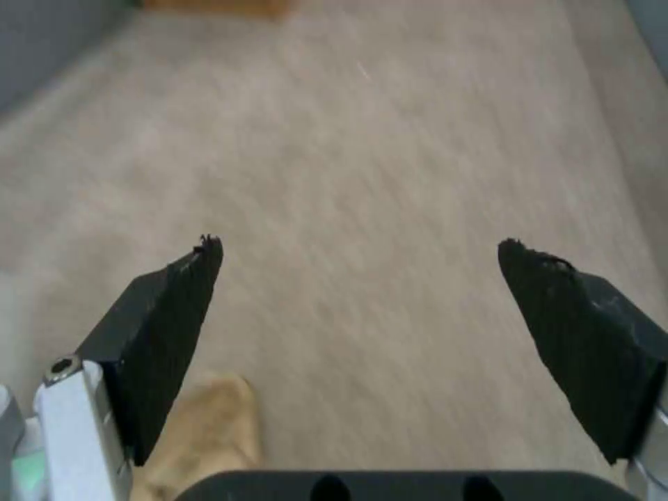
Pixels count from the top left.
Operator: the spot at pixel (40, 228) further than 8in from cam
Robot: Yes.
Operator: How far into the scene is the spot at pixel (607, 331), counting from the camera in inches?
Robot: It's about 3.2in away.
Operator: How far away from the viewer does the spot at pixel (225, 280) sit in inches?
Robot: It's about 16.7in away.
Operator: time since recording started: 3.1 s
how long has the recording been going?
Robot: 3.1 seconds
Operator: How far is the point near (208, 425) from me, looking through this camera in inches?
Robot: That's 11.8in.
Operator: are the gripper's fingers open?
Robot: yes, they're spread wide apart.
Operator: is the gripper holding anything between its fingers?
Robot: no, there's nothing held between them.
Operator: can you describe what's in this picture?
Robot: it's a blurry view down at a mostly bare beige surface that looks like carpet, with two black gripper fingers reaching in from the sides. there's a tan, crumpled-looking thing at the lower left and part of an orange-brown object at the top edge.
